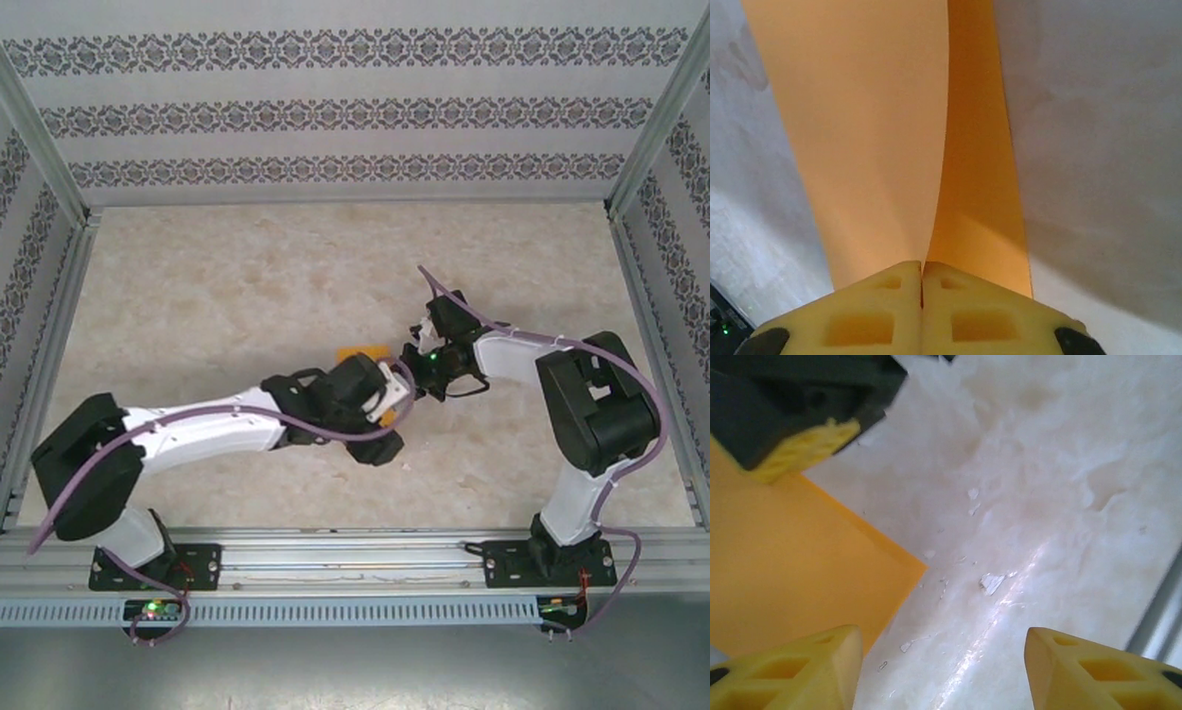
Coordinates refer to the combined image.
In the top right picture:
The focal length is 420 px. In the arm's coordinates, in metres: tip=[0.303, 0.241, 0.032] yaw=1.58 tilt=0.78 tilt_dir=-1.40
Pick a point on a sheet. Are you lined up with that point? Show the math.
Sheet: pixel (853, 58)
Where the gripper would land, going straight down: (973, 236)
Offset right in the picture ~ -0.041 m
Offset up in the picture ~ 0.036 m
Picture right, in the arm's axes = (cos(yaw), sin(yaw)) = (cos(1.58), sin(1.58)) = (-0.009, 1.000)
Picture up, in the arm's axes = (-sin(yaw), cos(yaw)) = (-1.000, -0.009)
Move = offset right * picture right + offset up * picture up = -0.041 * (-0.009, 1.000) + 0.036 * (-1.000, -0.009) = (-0.036, -0.041) m
Goal = tip + move = (0.303, 0.241) + (-0.036, -0.041) = (0.267, 0.200) m
Distance to move = sqrt((-0.036)**2 + (-0.041)**2) = 0.055 m
Lined up (within 0.02 m)? 0.055 >= 0.02, so no
